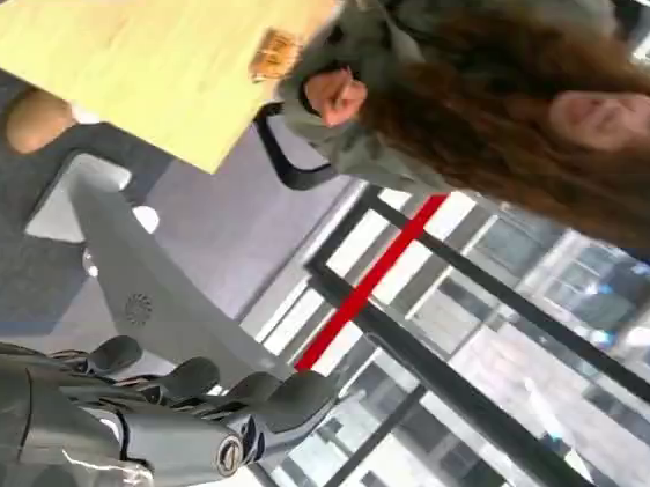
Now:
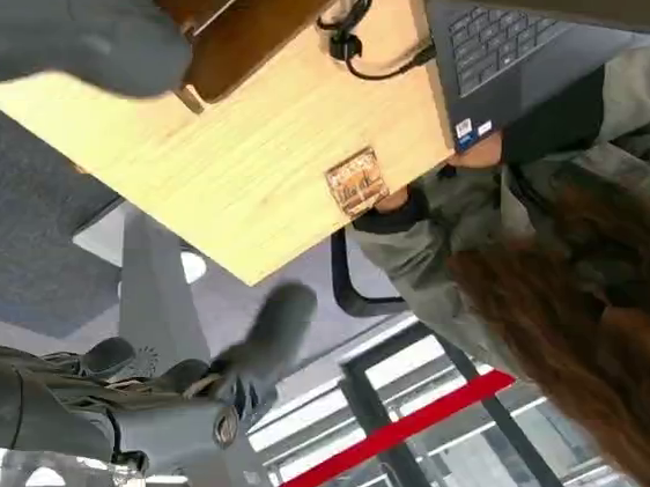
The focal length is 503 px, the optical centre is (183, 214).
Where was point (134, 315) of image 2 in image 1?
[112, 272]
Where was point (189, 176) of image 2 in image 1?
[135, 77]
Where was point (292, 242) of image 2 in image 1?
[234, 120]
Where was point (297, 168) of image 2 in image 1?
[219, 47]
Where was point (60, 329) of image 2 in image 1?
[44, 324]
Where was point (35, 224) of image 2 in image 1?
out of view
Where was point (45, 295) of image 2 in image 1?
[18, 296]
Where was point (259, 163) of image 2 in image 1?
[188, 50]
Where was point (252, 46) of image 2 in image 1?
out of view
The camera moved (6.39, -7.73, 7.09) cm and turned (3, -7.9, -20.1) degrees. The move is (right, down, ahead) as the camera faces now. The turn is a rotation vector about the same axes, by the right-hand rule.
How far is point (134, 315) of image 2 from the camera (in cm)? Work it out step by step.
Same point in image 1: (112, 272)
Lens distortion: small
Without the rotation = (112, 272) rotated by (-3, 7.9, 20.1) degrees = (160, 282)
Shift in y = 282 - 315 = -33 px
Pixels from centre = 282 - 214 = 68 px
Depth = (focal length × move down - pixels from centre × move ahead) / shift = (503 × (-7.73) - 68 × 7.09) / (-33) = (-3888.19 - 482.12) / (-33) = -4370.31 / (-33) = 132.4 cm
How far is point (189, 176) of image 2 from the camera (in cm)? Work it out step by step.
Same point in image 1: (135, 77)
Lens distortion: small
Without the rotation = (135, 77) rotated by (-3, 7.9, 20.1) degrees = (248, 108)
Shift in y = 108 - 176 = -68 px
Pixels from centre = 108 - 214 = -106 px
Depth = (focal length × move down - pixels from centre × move ahead) / shift = (503 × (-7.73) - (-106) × 7.09) / (-68) = (-3888.19 - (-751.54)) / (-68) = -3136.65 / (-68) = 46.1 cm
